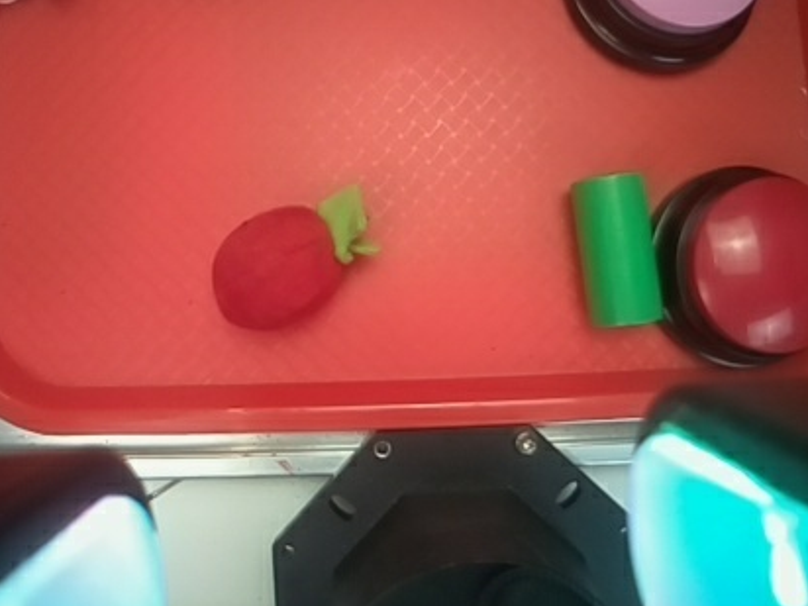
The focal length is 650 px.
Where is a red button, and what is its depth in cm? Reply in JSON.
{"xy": [763, 257], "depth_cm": 25.3}
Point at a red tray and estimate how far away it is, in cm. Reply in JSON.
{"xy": [397, 69], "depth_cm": 29.4}
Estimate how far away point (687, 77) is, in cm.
29.7
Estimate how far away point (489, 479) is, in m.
0.263
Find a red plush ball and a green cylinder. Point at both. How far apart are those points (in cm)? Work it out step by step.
Red plush ball: at (281, 265), depth ~ 25.7 cm
Green cylinder: at (614, 250), depth ~ 26.4 cm
Offset across the image ~ 13.5 cm
Depth offset = 26.4 - 25.7 = 0.7 cm
Total distance = sqrt(offset across the image**2 + depth offset**2) = sqrt(13.5**2 + 0.7**2) = 13.5 cm
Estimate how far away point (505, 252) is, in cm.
29.1
